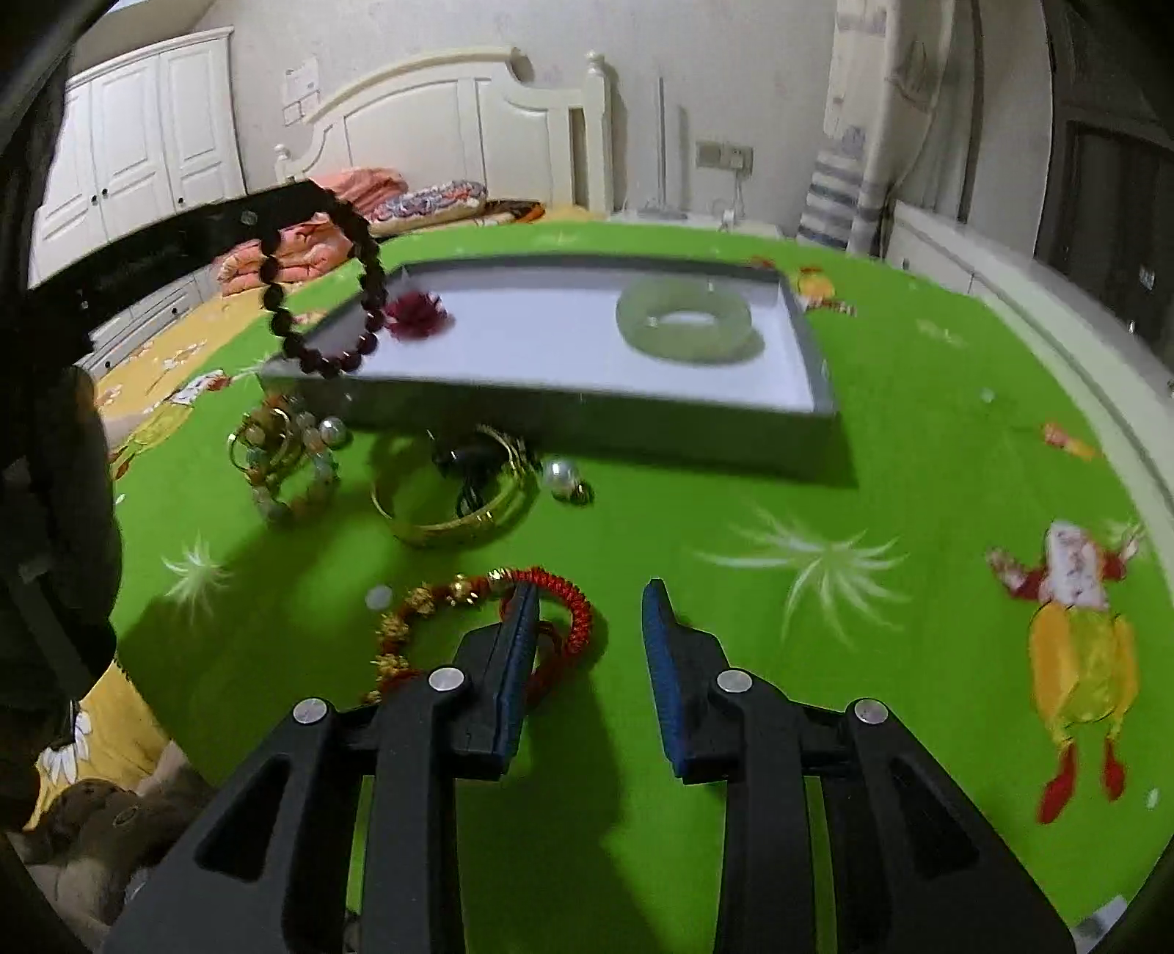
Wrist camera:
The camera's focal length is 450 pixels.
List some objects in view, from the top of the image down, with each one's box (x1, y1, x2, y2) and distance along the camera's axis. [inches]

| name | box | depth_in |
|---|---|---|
| white wooden headboard | [276, 47, 613, 214] | 43.9 |
| gray shallow box | [260, 254, 847, 482] | 9.6 |
| green jade bangle | [616, 277, 754, 364] | 9.9 |
| dark red flower | [384, 291, 451, 340] | 10.6 |
| multicolored bead bracelet | [228, 394, 345, 523] | 7.2 |
| white pearl | [318, 416, 347, 448] | 7.6 |
| gold bangle | [371, 425, 531, 547] | 6.3 |
| black hair clip | [432, 432, 508, 518] | 6.9 |
| white pearl | [542, 458, 582, 498] | 6.3 |
| red beaded bracelet | [364, 567, 593, 706] | 4.6 |
| white pearl | [365, 585, 393, 611] | 5.4 |

